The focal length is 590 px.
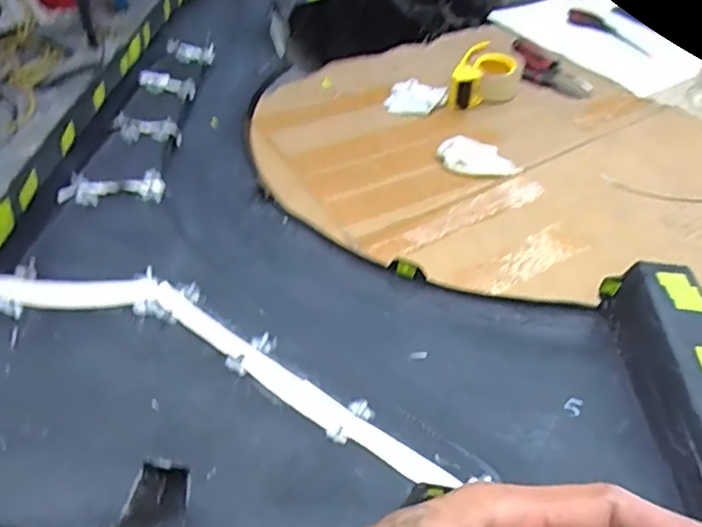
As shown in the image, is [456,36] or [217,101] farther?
[456,36]

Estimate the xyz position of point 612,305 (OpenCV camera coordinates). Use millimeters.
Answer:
(297, 47, 664)

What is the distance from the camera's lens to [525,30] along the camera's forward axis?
1188 millimetres

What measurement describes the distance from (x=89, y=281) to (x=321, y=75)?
0.617 metres

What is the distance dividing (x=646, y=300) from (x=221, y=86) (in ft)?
2.405

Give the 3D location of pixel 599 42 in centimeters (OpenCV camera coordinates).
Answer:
(50.4, -44.8, 118.7)

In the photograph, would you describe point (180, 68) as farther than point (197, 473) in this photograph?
Yes

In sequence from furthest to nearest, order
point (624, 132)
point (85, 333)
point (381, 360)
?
1. point (624, 132)
2. point (381, 360)
3. point (85, 333)

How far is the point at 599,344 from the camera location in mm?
641

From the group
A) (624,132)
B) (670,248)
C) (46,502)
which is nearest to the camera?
(46,502)

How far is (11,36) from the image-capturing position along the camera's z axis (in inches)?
91.20

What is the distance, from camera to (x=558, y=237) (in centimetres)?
75.0

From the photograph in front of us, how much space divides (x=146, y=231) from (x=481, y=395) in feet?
1.328

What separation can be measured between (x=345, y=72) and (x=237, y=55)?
0.201 metres

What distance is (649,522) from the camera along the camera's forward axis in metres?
0.203

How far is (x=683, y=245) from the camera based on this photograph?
743mm

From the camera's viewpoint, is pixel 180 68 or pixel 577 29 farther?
pixel 577 29

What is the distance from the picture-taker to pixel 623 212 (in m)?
0.775

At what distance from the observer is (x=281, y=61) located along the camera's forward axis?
1.120 meters

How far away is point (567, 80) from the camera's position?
1051 millimetres

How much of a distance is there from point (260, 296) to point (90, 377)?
195 millimetres

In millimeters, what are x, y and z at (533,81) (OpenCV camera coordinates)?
(324, -323, 1039)

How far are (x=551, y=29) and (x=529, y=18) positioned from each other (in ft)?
0.177
